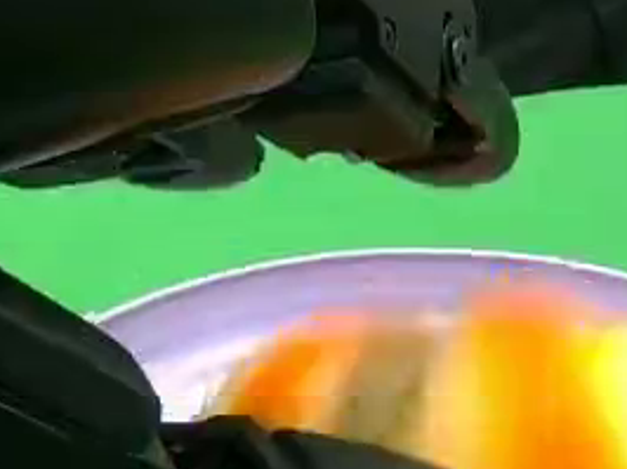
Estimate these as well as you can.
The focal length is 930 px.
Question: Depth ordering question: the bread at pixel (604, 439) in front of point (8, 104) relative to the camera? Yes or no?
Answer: No

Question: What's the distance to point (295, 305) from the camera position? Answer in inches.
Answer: I'd estimate 9.9 in.

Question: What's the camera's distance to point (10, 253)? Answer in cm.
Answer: Depth: 34.0 cm.

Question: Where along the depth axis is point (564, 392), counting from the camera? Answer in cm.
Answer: The depth is 14.1 cm.

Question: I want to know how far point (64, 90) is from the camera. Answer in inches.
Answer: Its depth is about 2.8 in.

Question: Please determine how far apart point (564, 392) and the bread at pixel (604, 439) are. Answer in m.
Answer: It comes to 0.009 m.

